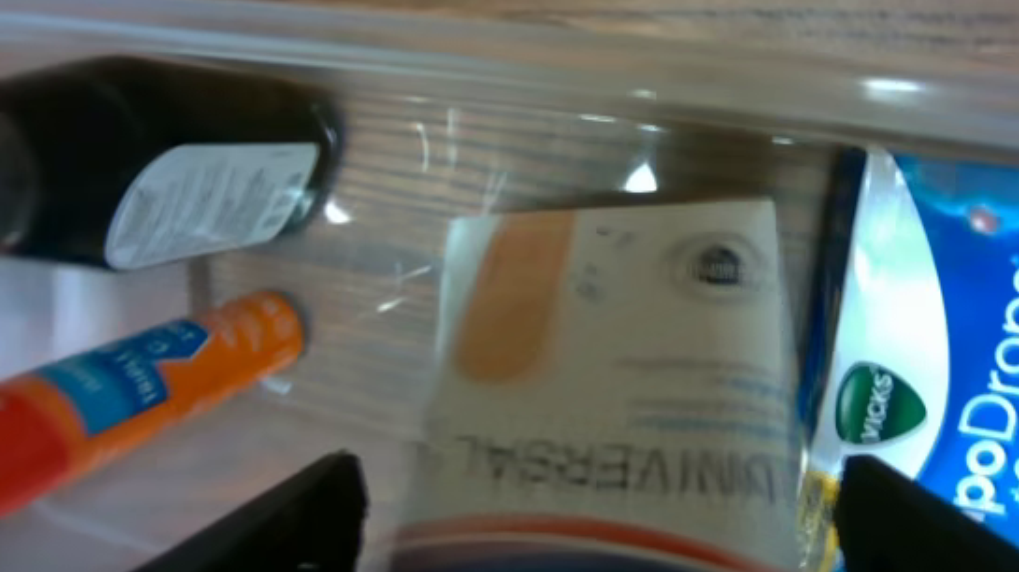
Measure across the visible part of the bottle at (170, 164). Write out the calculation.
Real span ~ 4.7 cm
Edges: (170, 62), (170, 260)
Apparent span = 260 - 62 = 198 px
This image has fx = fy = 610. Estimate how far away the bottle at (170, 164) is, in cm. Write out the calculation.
Depth = focal length * real span / apparent span = 610 * 4.7 / 198 = 14.5 cm
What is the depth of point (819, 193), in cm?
16.4
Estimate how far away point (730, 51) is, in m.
0.161
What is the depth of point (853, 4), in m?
0.153
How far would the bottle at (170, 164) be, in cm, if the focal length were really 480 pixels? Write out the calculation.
Depth = focal length * real span / apparent span = 480 * 4.7 / 198 = 11.4 cm
